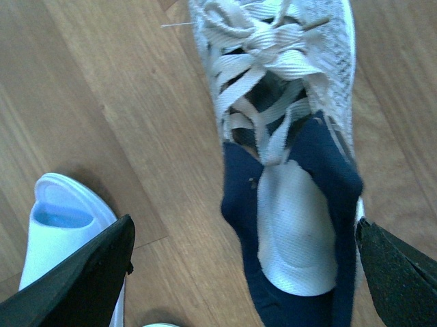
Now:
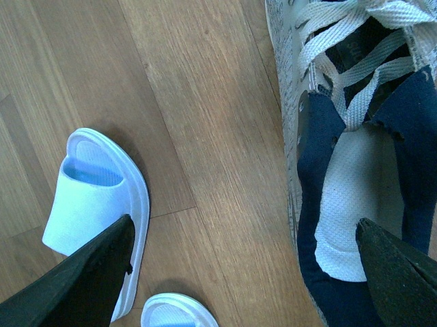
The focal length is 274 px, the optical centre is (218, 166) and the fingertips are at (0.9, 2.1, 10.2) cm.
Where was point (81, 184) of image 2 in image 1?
[52, 229]
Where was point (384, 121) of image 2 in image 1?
[296, 160]
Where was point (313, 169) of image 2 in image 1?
[235, 214]
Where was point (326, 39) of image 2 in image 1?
[235, 91]
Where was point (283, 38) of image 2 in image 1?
[209, 83]
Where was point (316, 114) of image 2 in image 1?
[230, 162]
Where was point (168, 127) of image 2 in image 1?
[131, 163]
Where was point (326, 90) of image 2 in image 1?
[249, 130]
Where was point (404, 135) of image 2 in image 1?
[315, 172]
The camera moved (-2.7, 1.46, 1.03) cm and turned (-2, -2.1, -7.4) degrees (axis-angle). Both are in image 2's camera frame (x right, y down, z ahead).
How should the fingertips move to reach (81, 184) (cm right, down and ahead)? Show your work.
In image 1: (52, 229)
Lens distortion: small
Corrected for the turn = (52, 229) rotated by (2, 2.1, 7.4) degrees = (60, 197)
Parallax in x = 60 − 81 = -21 px
Pixels from centre = 60 − 218 = -158 px
Depth = (focal length × move right − pixels from centre × move ahead) / parallax = (274 × (-2.7) − (-158) × 1.03) / (-21) = (-739.8 − (-162.74)) / (-21) = -577.06 / (-21) = 27.5 cm
Right of the camera ≈ -13.9 cm
Down from the camera ≈ 1.9 cm
Offset = (right, down, depth) − fingertips = (-13.9, 1.9, 27.5) − (0.9, 2.1, 10.2) = (-14.8, -0.2, 17.3) cm
Would closing now pinch that exact spot? no
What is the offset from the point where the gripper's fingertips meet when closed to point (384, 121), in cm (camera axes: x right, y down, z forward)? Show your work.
In image 1: (296, 160)
Lens distortion: small
Corrected for the turn = (296, 160) rotated by (2, 2.1, 7.4) degrees = (308, 161)
Parallax in x = 308 − 384 = -76 px
Pixels from centre = 308 − 218 = 90 px
Depth = (focal length × move right − pixels from centre × move ahead) / parallax = (274 × (-2.7) − 90 × 1.03) / (-76) = (-739.8 − 92.7) / (-76) = -832.5 / (-76) = 11.0 cm
Right of the camera = (x − centre x) × depth / focal length = (384 − 218) × 11.0 / 274 = 6.7 cm
Down from the camera = (y − centre y) × depth / focal length = (121 − 166) × 11.0 / 274 = -1.8 cm
Offset = (right, down, depth) − fingertips = (6.7, -1.8, 11.0) − (0.9, 2.1, 10.2) = (5.8, -3.9, 0.8) cm
Would closing now pinch that exact spot? no
